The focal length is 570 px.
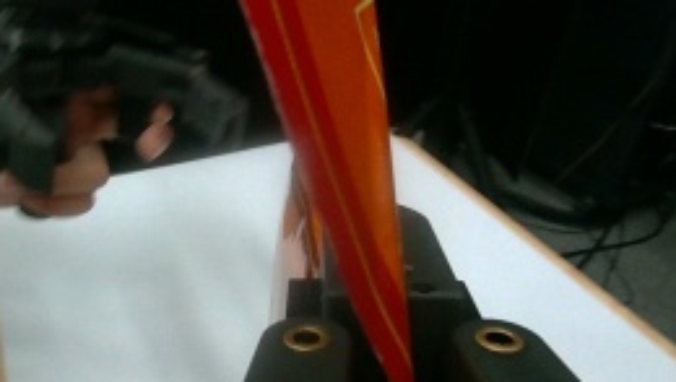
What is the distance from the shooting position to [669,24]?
4.483ft

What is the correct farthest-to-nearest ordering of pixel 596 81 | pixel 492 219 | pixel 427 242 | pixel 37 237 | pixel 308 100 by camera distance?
1. pixel 596 81
2. pixel 492 219
3. pixel 37 237
4. pixel 427 242
5. pixel 308 100

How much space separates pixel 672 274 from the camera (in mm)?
1627

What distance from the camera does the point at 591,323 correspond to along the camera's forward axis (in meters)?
0.513

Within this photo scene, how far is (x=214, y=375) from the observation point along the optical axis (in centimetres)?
42.3

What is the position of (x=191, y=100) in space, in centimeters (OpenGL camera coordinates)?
(-7.3, 4.5, -27.9)

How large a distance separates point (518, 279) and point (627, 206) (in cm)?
139.8

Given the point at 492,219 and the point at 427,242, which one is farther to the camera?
the point at 492,219

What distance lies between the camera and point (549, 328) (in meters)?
0.503

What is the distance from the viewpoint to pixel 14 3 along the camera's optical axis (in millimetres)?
255

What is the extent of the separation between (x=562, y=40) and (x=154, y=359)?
4.367 feet

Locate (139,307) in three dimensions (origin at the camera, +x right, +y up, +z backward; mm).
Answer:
(-170, -100, -470)

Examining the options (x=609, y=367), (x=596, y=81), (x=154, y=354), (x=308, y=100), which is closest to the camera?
(x=308, y=100)

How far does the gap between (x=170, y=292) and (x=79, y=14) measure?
0.274 meters

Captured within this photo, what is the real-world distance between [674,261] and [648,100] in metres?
0.520

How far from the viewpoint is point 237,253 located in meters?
0.543

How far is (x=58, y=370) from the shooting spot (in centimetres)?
41.0

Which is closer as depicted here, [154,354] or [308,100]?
[308,100]

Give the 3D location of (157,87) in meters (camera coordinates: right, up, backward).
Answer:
(-0.089, 0.051, -0.278)

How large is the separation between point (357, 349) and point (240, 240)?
0.491m

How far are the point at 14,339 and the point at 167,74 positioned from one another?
29.0 centimetres

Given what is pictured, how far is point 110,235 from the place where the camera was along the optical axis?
545mm

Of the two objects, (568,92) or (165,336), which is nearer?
(165,336)
